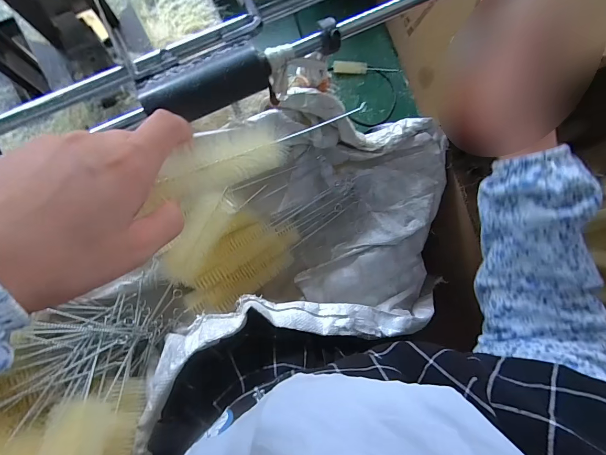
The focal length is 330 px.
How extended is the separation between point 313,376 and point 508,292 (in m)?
0.199

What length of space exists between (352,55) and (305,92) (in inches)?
31.22

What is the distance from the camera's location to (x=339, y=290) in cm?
44.6

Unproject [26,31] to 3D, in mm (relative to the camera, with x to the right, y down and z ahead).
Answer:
(-331, -233, 396)

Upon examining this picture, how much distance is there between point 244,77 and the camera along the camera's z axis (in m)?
0.321

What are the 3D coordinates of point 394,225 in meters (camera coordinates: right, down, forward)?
(0.126, -0.003, 0.451)

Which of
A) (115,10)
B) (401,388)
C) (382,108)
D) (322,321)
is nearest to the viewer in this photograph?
(401,388)

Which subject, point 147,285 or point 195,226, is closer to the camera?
point 195,226

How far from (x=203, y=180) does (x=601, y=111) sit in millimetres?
718

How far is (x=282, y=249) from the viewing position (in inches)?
16.77

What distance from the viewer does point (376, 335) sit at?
37.1 cm

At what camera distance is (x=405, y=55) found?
1.029 m

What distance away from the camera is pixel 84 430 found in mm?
265

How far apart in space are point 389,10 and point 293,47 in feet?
0.384

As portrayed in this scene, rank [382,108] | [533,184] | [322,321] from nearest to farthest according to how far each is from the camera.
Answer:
[533,184] → [322,321] → [382,108]

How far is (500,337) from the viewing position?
313 millimetres

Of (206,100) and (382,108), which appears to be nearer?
(206,100)

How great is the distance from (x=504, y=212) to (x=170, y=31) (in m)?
0.445

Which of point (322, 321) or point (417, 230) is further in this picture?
point (417, 230)

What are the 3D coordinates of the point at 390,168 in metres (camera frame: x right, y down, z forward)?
(0.123, -0.083, 0.458)

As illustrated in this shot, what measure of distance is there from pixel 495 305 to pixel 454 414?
15.7 cm

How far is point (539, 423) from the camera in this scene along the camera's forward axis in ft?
0.621

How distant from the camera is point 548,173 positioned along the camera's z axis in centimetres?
25.6
